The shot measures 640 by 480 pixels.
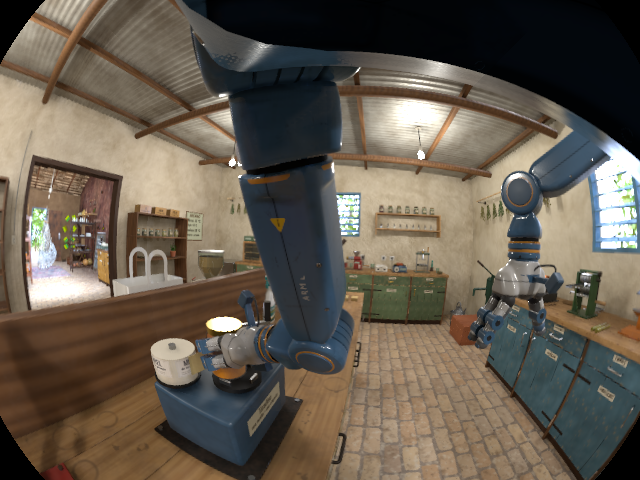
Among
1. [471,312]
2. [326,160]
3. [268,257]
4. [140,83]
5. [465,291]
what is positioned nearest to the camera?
[326,160]

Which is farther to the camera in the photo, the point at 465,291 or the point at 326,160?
the point at 465,291

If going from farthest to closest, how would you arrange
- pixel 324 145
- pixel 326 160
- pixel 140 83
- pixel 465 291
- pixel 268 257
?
pixel 465 291
pixel 140 83
pixel 268 257
pixel 326 160
pixel 324 145

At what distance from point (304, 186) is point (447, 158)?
145.98 inches

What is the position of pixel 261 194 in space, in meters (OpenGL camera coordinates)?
(-0.038, 0.030, -0.138)

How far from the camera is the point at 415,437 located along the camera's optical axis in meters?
0.994

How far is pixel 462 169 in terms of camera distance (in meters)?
2.891

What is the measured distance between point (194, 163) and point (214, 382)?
15.388ft

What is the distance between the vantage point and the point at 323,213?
0.147 meters

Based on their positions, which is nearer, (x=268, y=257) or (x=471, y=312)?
(x=268, y=257)

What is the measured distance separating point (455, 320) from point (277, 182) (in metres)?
3.444

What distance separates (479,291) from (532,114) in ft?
9.854

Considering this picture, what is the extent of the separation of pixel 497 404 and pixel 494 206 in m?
2.649

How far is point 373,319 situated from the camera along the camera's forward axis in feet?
11.387

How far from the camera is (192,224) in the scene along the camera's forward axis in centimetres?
401.5

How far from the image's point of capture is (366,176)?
408.6 centimetres

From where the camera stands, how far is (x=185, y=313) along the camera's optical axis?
672mm

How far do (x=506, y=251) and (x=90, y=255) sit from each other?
11.360m

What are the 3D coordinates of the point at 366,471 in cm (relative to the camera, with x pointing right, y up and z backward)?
(27.4, -136.5, -75.7)

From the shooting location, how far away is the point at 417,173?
3.777 meters

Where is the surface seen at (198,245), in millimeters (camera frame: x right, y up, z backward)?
(-2618, -119, -4251)

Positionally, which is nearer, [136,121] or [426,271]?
[136,121]

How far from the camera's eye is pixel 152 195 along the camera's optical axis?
2967mm
